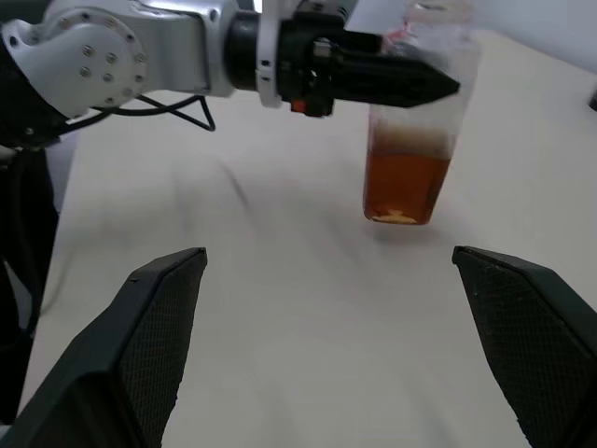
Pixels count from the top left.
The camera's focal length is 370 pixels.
1. Say someone nudges the drink at (409, 159) straight toward the middle of the picture. Would it slide right or left?
left
2. Would a gripper starting at the right edge of the image have more or less risk of hitting the drink at (409, 159) than one at the left edge?
more
3. Suppose a fan blew on the bottle at (411, 140) from the side that faces away from the centre of the picture. Which way would it get pushed, left or right?
left
